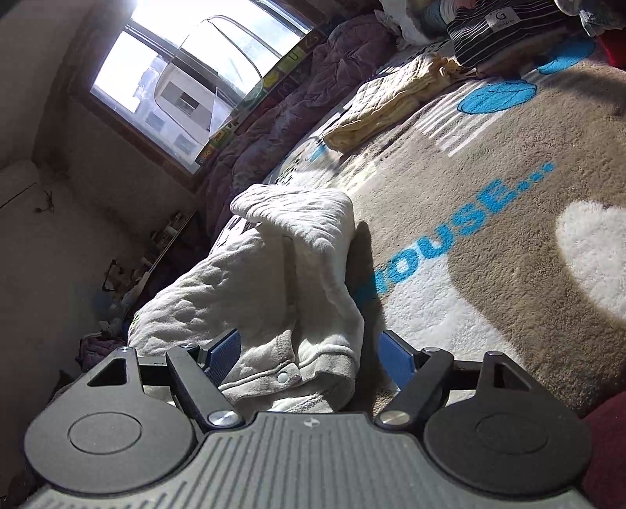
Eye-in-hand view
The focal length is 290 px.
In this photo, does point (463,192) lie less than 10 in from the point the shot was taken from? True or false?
True

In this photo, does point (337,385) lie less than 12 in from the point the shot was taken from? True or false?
True

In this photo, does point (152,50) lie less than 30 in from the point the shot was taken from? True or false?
False

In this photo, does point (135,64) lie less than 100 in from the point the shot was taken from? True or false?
True

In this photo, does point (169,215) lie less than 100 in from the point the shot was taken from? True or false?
True

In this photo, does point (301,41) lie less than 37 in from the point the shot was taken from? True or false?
False

